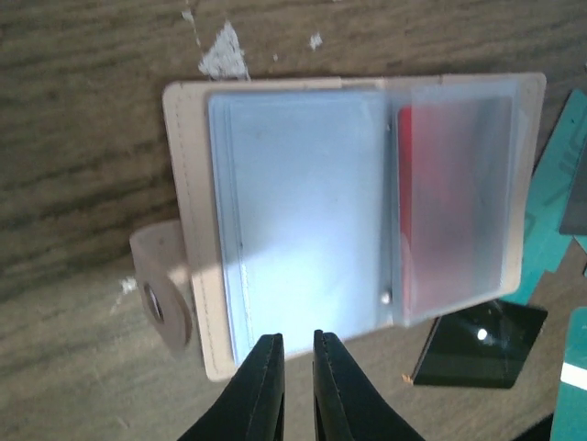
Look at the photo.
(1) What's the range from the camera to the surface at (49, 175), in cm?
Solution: Looks like 10.1 cm.
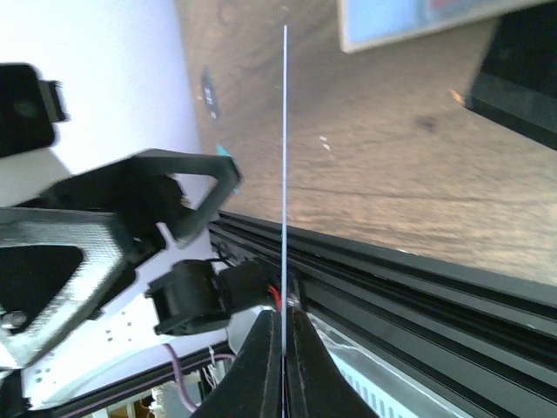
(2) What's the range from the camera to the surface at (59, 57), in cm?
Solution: Looks like 61.2 cm.
